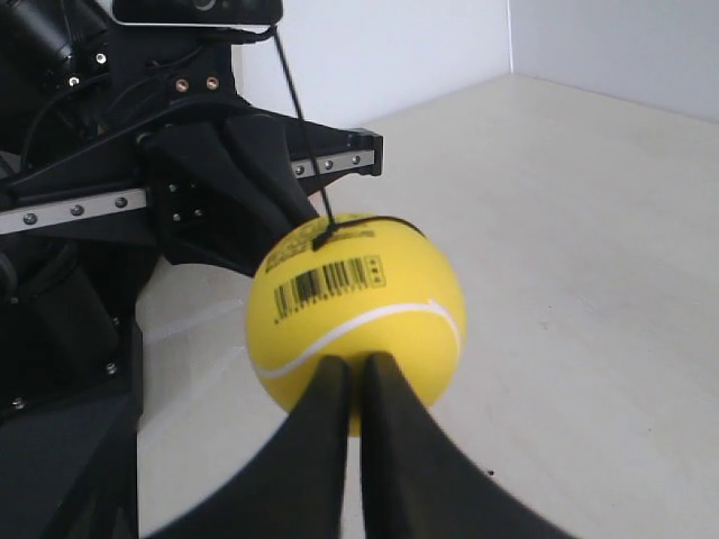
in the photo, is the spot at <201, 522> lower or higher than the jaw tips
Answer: lower
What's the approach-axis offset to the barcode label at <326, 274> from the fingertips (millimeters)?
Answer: 9
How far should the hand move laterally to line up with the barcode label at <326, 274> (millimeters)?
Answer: 6 to the left
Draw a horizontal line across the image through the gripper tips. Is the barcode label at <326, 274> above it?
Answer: yes
